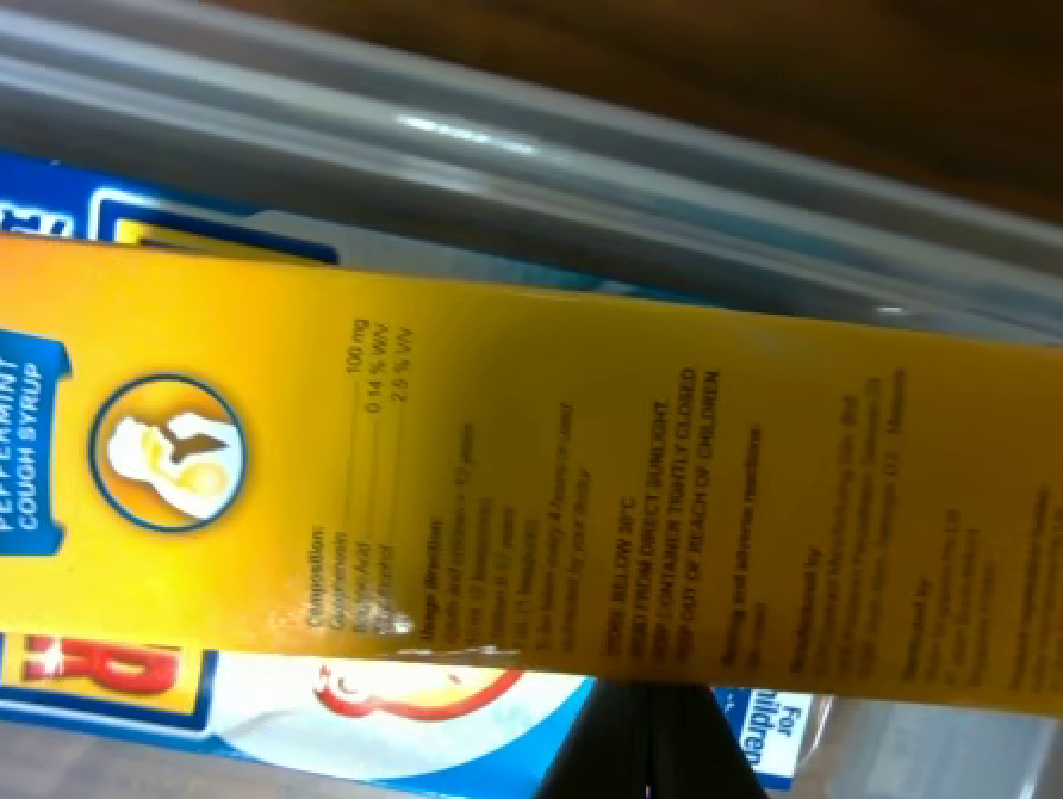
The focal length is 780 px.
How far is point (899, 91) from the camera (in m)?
0.153
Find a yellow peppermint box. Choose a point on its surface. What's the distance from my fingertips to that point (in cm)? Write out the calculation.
Where the fingertips would meet: at (646, 710), depth ≈ 9.5 cm
Yellow peppermint box: at (239, 454), depth ≈ 7.7 cm
Forward = object depth - fingertip depth = 7.7 - 9.5 = -1.8 cm
Right of the fingertips ≈ -4.1 cm
Down from the fingertips ≈ -3.2 cm
Distance = sqrt(forward^2 + right^2 + down^2) = sqrt((-1.8)^2 + (-4.1)^2 + (-3.2)^2) = 5.5 cm
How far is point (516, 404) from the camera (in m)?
0.078
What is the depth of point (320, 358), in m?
0.077
